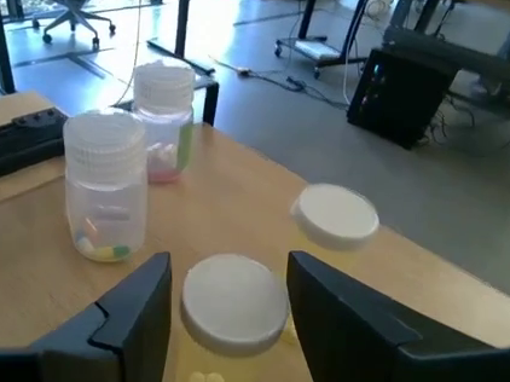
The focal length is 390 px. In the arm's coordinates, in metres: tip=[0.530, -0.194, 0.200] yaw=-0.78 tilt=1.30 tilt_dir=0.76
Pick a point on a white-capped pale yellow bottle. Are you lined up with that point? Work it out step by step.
White-capped pale yellow bottle: pixel (230, 307)
Spot straight below the gripper: (236, 265)
Gap right in the picture ≈ -0.003 m
Gap up in the picture ≈ -0.018 m
Picture right, in the arm's axes = (cos(yaw), sin(yaw)) = (cos(-0.78), sin(-0.78)) = (0.711, -0.703)
Picture up, in the arm's axes = (-sin(yaw), cos(yaw)) = (0.703, 0.711)
Move = gap right × picture right + gap up × picture up = -0.003 × (0.711, -0.703) + (-0.018) × (0.703, 0.711) = (-0.015, -0.011) m
New position = tip + move = (0.530, -0.194) + (-0.015, -0.011) = (0.515, -0.205) m
Distance to move = √((-0.015)² + (-0.011)²) = 0.019 m
Lined up (within 0.02 m)? 0.019 < 0.02, so yes
